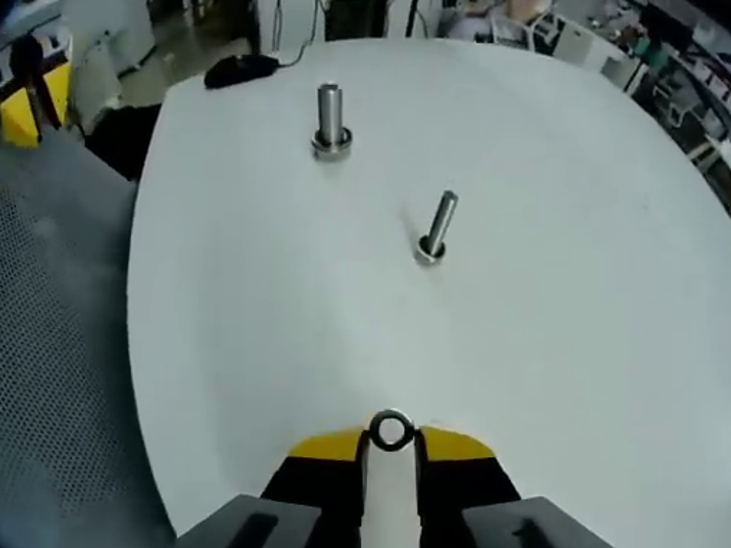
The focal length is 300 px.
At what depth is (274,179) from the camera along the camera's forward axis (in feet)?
0.804

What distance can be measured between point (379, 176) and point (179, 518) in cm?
29.7

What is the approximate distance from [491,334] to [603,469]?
14.0cm

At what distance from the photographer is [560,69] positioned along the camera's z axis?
1.644ft

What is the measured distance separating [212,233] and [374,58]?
0.380 metres

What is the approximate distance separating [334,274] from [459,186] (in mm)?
135

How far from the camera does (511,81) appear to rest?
15.43 inches

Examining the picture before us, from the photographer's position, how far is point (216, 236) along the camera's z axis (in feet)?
0.704

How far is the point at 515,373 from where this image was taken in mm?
169

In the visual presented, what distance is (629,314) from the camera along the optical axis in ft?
0.627

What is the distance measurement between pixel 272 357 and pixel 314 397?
0.035m

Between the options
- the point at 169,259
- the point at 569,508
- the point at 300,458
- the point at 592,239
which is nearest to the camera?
the point at 300,458

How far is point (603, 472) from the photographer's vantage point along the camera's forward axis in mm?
129

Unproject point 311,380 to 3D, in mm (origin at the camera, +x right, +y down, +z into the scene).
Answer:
(-32, 61, 166)

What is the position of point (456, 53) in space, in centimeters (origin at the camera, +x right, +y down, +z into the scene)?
(16.0, -41.3, 43.7)

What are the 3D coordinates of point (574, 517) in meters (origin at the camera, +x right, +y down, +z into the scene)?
(0.138, 0.161, 0.116)

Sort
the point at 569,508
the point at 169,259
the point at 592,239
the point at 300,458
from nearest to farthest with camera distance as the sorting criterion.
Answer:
1. the point at 300,458
2. the point at 569,508
3. the point at 169,259
4. the point at 592,239

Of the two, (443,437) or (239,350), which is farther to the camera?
(239,350)

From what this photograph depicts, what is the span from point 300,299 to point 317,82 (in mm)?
309

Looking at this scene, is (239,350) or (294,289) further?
(294,289)

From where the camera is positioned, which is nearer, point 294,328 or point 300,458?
point 300,458

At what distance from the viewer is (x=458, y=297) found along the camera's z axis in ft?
0.639

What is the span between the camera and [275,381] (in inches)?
6.48
